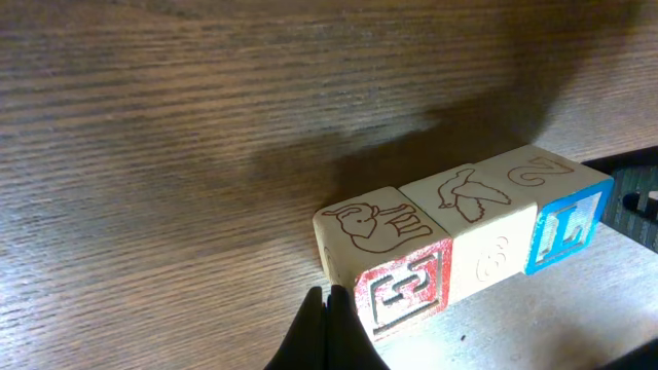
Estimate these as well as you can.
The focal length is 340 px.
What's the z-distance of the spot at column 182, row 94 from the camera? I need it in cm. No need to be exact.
8 cm.
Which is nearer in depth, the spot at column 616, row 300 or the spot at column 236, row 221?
The spot at column 236, row 221.
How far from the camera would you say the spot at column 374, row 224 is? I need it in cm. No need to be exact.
10 cm.
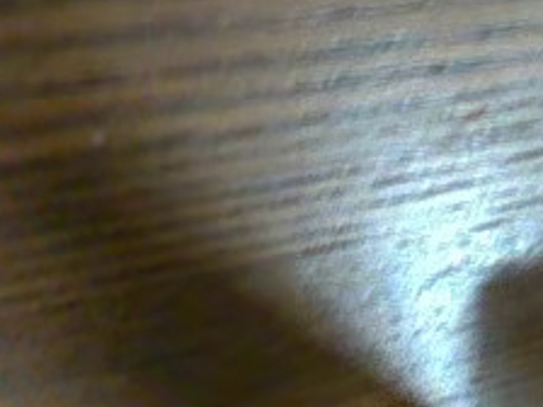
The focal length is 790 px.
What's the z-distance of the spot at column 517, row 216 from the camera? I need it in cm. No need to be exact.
8 cm.
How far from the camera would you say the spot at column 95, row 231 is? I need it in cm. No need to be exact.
6 cm.
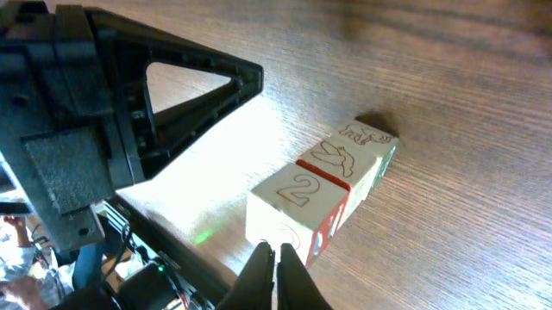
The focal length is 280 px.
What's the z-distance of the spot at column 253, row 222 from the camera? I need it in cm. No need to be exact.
11 cm.
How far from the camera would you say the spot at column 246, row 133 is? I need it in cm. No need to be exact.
23 cm.
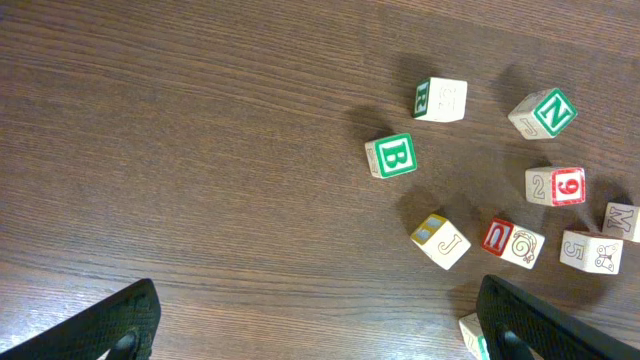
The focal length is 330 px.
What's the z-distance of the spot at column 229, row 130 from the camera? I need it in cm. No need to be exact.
27 cm.
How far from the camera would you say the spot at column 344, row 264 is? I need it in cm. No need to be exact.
29 cm.
